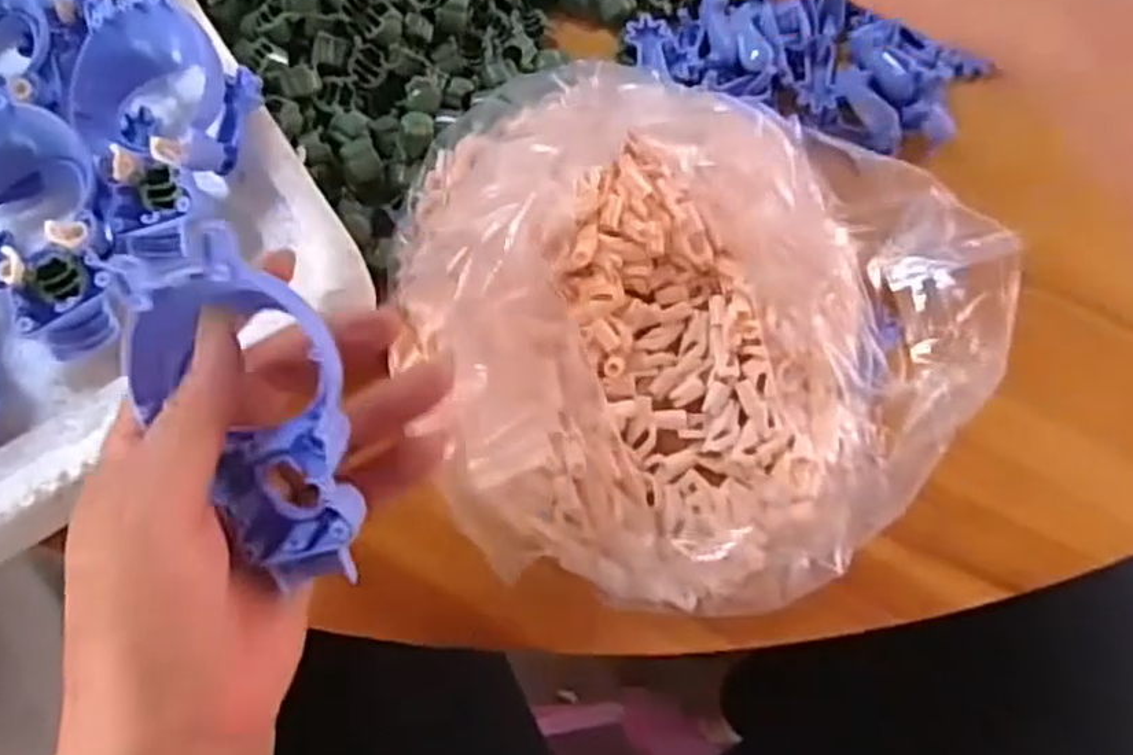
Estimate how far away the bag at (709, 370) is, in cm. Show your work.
Opposite edges: (395, 299), (1018, 299)
Physical size ≈ 23.2 cm
Apparent size = 1018 - 395 = 623 px
Focal length ≈ 880 px
Depth = focal length * physical size / apparent size = 880 * 23.2 / 623 = 32.8 cm
